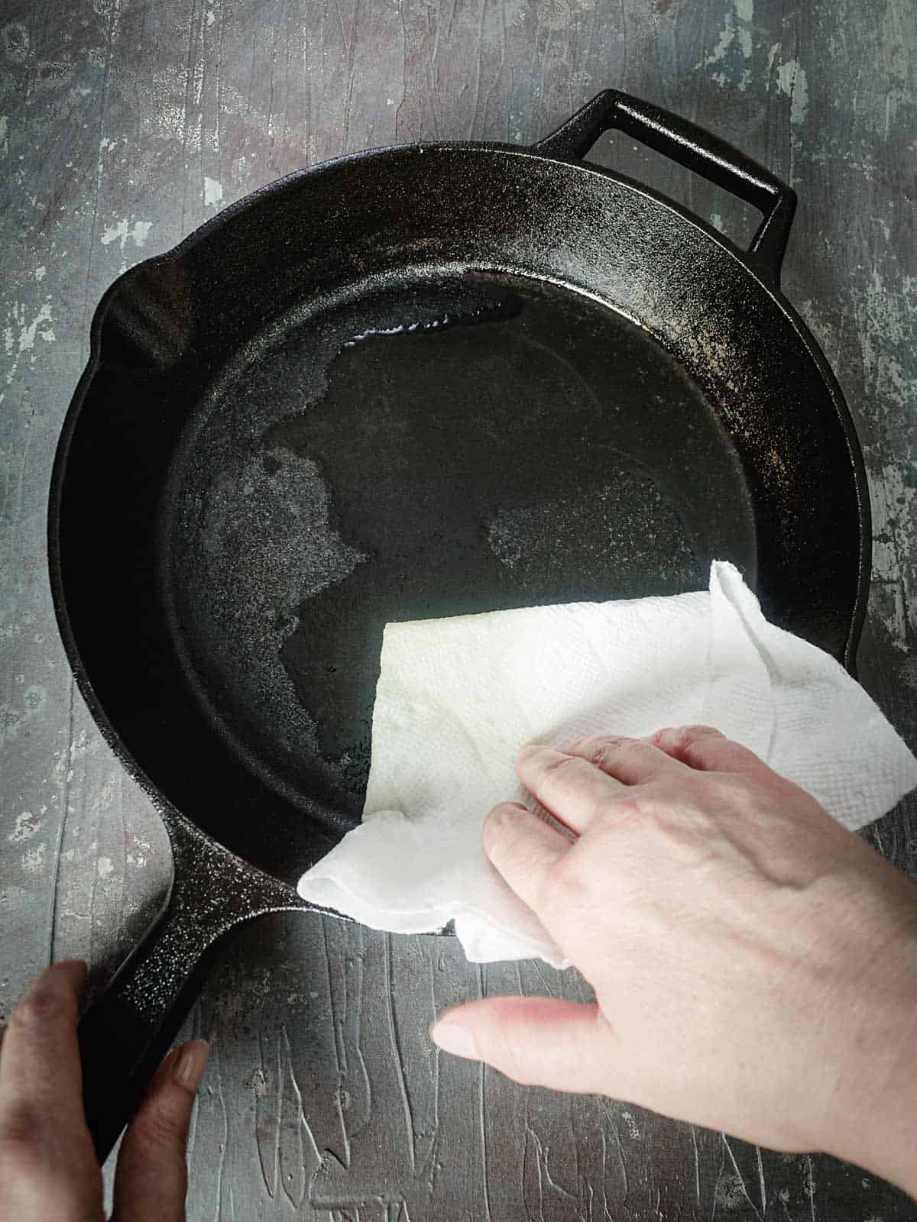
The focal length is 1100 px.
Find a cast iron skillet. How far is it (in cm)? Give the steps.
Location: (409, 480)
Opposite edges: (85, 1022), (776, 179)
Apparent span = √((776 − 85)² + (1022 − 179)²) = 1090 px
Actual span ≈ 43.3 cm
Depth = focal length × actual span ÷ apparent span = 1100 × 43.3 ÷ 1090 = 43.7 cm
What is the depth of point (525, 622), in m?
0.403
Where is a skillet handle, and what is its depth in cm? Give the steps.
Location: (165, 977)
Opposite edges: (97, 1156), (229, 853)
Apparent span = √((229 − 97)² + (1156 − 853)²) = 331 px
Actual span ≈ 10.5 cm
Depth = focal length × actual span ÷ apparent span = 1100 × 10.5 ÷ 331 = 34.9 cm
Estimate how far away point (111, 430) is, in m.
0.429
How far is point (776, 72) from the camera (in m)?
0.481
